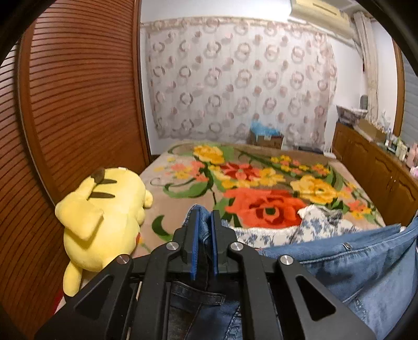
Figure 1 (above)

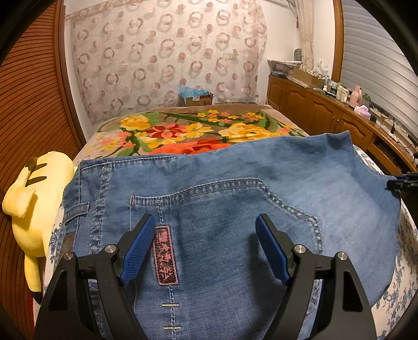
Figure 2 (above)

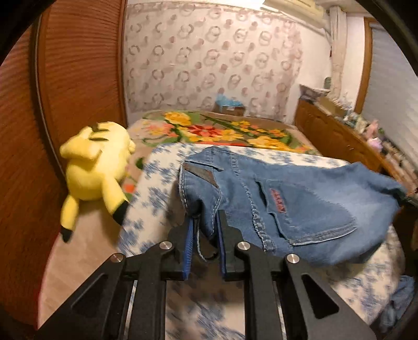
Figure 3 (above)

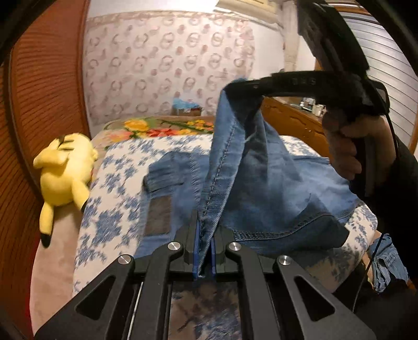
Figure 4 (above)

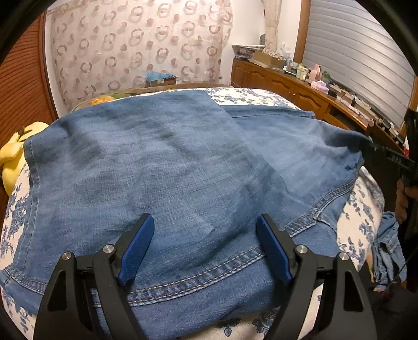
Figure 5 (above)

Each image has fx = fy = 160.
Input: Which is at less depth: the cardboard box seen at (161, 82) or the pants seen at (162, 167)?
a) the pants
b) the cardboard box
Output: a)
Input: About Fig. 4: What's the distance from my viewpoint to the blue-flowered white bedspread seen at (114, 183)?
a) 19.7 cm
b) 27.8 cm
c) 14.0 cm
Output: b)
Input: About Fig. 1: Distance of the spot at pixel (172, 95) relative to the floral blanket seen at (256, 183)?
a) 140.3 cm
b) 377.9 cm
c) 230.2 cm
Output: a)
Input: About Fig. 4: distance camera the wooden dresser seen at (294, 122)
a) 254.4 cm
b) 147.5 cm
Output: b)
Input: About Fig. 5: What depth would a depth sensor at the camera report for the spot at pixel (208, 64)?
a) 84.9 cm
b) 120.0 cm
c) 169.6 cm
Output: c)
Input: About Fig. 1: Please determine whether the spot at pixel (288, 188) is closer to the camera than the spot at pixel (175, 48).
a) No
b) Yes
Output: b)
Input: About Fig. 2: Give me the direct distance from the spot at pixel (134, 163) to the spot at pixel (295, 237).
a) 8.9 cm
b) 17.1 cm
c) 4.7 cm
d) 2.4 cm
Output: b)
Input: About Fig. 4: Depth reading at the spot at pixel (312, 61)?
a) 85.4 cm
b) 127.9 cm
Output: b)
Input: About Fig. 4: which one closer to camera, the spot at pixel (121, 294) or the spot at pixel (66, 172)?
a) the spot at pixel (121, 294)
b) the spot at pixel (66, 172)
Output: a)
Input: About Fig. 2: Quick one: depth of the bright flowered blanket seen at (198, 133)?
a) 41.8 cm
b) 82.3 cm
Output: b)
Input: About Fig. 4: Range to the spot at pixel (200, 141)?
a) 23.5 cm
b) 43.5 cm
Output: b)
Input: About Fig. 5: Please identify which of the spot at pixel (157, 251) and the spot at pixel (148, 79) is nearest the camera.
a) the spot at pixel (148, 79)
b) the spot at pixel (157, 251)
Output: b)
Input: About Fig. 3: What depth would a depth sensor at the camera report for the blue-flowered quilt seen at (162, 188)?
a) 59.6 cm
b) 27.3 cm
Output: b)
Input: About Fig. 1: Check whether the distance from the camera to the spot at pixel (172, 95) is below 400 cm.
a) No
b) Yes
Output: b)
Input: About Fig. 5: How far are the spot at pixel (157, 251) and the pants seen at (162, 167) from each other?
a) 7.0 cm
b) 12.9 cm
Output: a)
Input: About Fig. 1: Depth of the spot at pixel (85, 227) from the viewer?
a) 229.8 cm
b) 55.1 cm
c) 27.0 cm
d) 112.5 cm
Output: c)
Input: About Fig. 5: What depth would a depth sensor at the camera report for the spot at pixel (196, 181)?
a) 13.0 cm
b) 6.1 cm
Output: a)
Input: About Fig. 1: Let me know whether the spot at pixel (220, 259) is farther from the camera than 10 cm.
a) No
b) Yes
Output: a)
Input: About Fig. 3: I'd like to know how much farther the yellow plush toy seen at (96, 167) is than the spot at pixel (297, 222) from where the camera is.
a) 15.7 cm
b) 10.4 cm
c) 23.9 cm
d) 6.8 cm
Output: c)
